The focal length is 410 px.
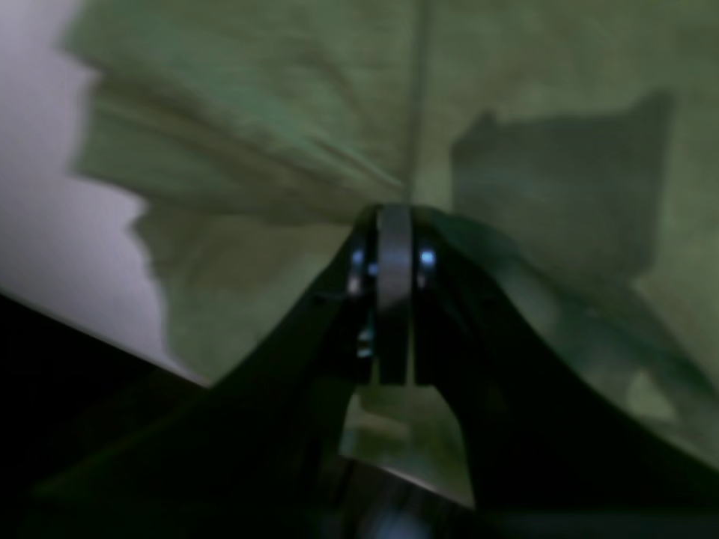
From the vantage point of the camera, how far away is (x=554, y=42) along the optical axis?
10.4 centimetres

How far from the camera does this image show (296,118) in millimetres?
148

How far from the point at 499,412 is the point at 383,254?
4.3cm

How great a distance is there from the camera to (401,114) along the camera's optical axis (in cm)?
13.2

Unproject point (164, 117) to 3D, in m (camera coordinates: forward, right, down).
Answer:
(0.183, -0.082, -0.064)

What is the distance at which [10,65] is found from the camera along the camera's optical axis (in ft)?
0.730

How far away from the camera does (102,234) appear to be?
0.242m

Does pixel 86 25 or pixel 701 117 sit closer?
pixel 701 117

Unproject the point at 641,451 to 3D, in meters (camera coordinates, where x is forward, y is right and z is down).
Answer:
(0.048, 0.035, 0.023)

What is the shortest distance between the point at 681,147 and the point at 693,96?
0.49 inches

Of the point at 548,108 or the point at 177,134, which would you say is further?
the point at 177,134

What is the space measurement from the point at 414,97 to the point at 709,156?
83mm

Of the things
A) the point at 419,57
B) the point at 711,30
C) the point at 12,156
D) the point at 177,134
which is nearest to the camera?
the point at 711,30

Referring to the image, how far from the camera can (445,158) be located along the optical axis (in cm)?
13.1

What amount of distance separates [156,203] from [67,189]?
0.268ft

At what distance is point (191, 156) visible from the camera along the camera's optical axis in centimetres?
17.9

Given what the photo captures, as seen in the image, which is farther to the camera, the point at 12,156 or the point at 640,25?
the point at 12,156

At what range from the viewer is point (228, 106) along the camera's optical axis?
6.33 inches

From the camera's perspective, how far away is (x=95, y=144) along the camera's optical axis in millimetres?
209

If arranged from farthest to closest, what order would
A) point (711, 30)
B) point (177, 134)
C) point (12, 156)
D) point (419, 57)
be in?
point (12, 156)
point (177, 134)
point (419, 57)
point (711, 30)

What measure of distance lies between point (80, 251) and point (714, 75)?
307 millimetres

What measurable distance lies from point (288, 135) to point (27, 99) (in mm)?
168

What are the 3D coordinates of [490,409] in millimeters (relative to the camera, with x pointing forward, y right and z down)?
(66, 22, 23)
